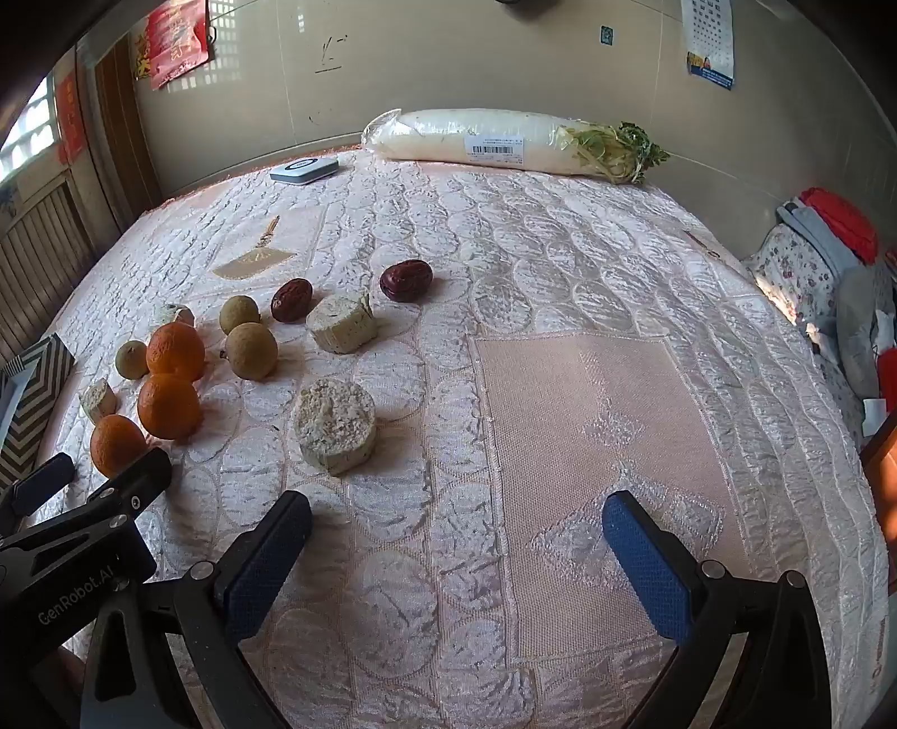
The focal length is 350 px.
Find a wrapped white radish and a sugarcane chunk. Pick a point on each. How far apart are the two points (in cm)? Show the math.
Wrapped white radish: pixel (494, 138), depth ≈ 27.3 cm
Sugarcane chunk: pixel (335, 425), depth ≈ 11.1 cm
Gap in the image plane ≈ 28.2 cm
Depth gap = 27.3 - 11.1 = 16.2 cm
Distance = √(gap in the image plane² + depth gap²) = √(28.2² + 16.2²) = 32.5 cm
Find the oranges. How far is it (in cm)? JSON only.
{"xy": [169, 405], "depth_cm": 11.0}
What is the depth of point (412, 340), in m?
0.158
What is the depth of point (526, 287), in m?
0.181
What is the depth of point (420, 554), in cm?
10.2
